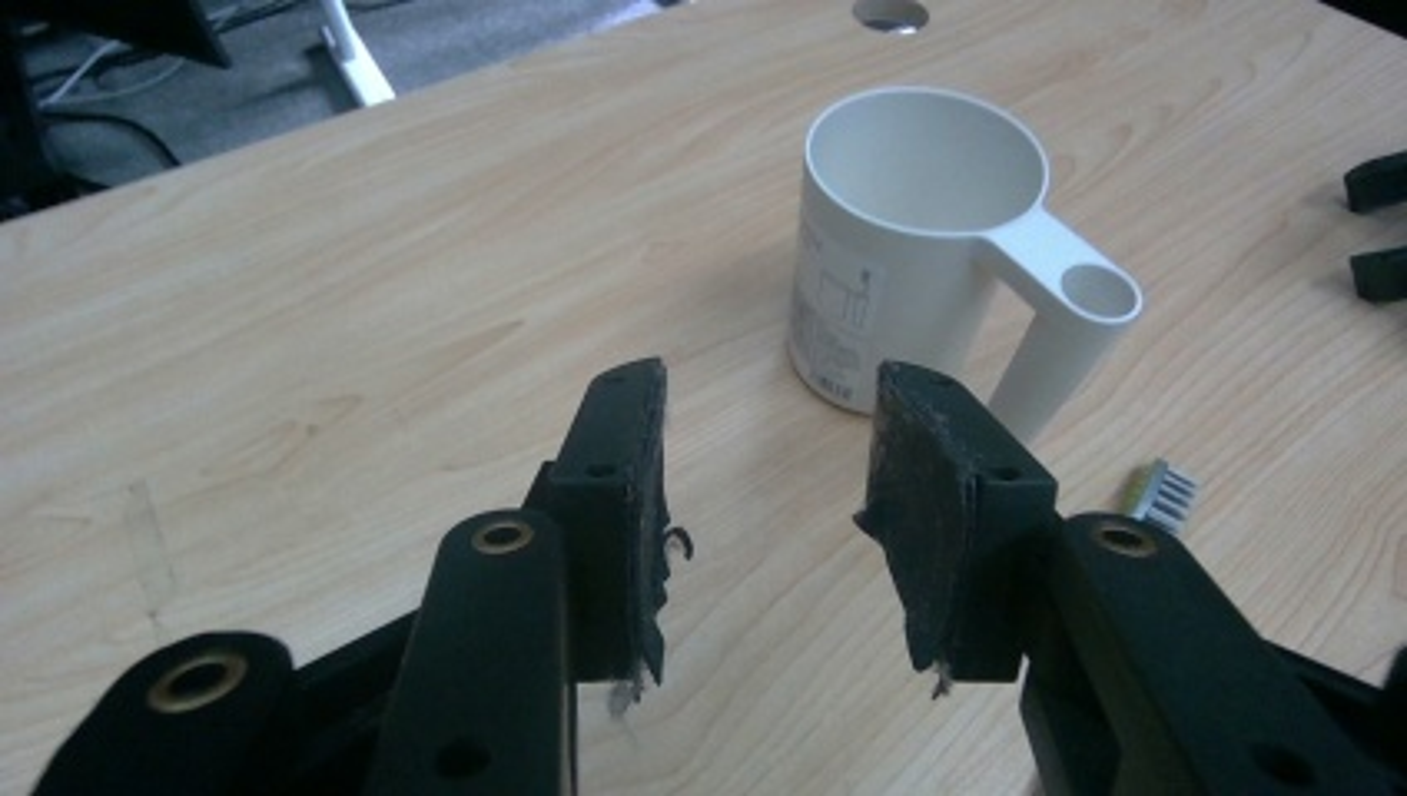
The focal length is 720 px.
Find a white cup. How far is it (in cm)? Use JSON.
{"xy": [924, 270], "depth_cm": 21.3}
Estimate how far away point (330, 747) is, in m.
0.06
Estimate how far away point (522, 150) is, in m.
0.38
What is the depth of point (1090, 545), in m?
0.07
